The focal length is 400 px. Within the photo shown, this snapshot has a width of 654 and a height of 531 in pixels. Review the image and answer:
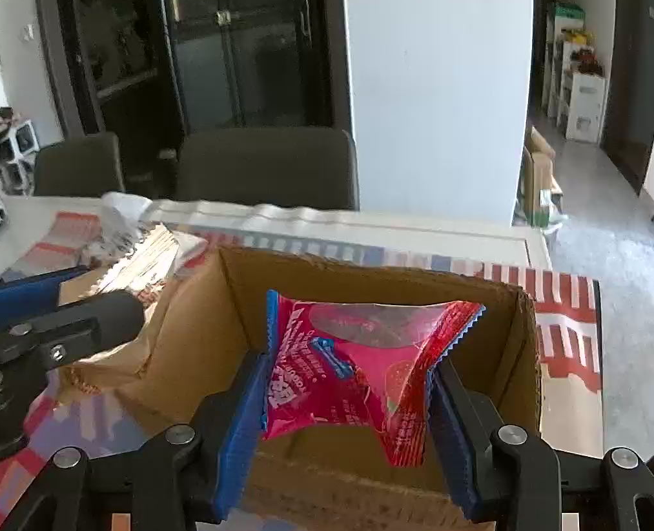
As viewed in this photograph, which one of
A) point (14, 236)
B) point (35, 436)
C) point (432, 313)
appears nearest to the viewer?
point (432, 313)

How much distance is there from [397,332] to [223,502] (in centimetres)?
6.5

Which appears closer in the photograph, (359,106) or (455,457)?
(455,457)

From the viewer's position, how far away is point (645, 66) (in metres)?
1.821

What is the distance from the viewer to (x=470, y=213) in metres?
1.412

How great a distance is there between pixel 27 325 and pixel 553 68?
415.4 cm

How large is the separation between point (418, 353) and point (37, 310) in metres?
0.141

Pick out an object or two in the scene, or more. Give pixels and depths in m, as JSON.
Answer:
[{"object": "pink snack packet", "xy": [359, 369], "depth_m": 0.105}]

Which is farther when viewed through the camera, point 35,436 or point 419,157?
point 419,157

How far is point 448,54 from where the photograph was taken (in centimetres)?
108.8

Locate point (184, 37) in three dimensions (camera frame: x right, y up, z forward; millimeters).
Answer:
(-601, 931, 1374)

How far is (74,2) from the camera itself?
4.631ft

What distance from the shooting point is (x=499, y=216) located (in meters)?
1.388

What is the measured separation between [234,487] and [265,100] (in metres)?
1.588

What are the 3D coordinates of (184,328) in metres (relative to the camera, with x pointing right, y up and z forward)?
(-0.102, -0.046, 0.271)

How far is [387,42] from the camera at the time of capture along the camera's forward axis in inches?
43.91

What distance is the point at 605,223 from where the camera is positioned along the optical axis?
1.811 meters

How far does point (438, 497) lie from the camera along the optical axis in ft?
0.458
